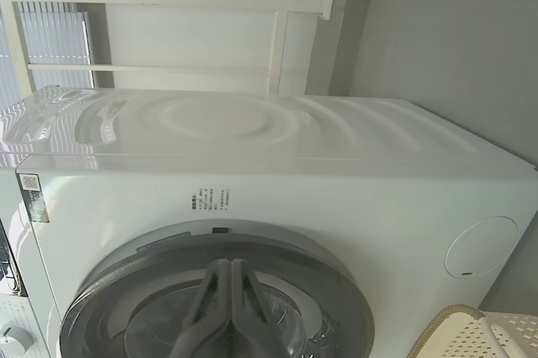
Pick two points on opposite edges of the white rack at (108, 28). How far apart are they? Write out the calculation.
Physical size ≈ 77.5 cm
Endpoints: (5, 28), (285, 28)
Apparent size = 285 - 5 = 280 px
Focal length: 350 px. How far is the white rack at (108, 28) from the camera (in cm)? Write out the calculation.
Depth = focal length * physical size / apparent size = 350 * 77.5 / 280 = 96.9 cm
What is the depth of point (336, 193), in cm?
41.0
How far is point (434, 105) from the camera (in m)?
0.668
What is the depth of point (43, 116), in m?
0.547
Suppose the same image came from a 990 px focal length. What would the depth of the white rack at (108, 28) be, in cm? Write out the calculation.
Depth = focal length * physical size / apparent size = 990 * 77.5 / 280 = 274.0 cm
